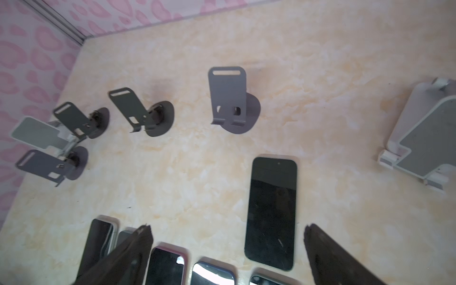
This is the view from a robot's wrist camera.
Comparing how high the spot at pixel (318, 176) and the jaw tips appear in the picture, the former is higher.
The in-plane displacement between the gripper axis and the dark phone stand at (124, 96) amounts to 7.0 inches left and 1.1 inches up.
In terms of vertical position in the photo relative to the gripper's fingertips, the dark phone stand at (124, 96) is further up.
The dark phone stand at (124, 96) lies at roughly 11.2 inches from the camera.
